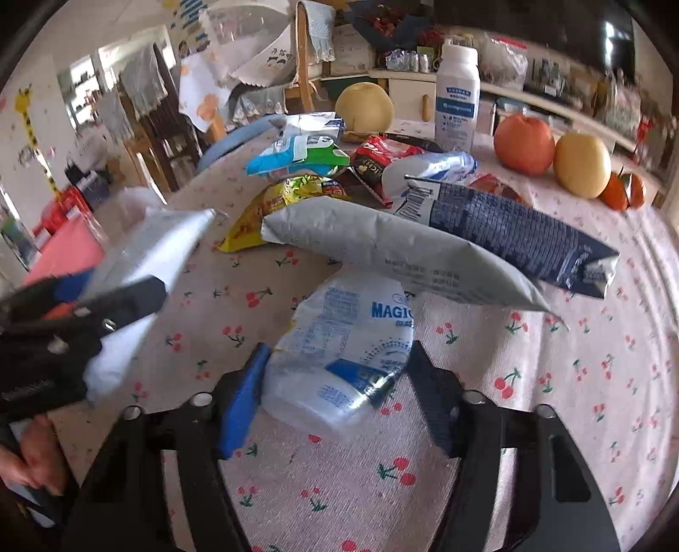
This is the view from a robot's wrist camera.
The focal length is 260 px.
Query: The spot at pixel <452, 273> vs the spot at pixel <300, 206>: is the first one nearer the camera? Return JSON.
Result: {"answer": true}
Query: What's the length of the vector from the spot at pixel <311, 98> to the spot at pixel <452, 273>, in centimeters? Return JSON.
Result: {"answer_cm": 142.2}
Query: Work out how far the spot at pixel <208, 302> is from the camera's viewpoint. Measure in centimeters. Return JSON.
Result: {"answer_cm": 16.2}
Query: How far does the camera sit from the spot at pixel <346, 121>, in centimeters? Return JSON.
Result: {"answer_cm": 28.9}
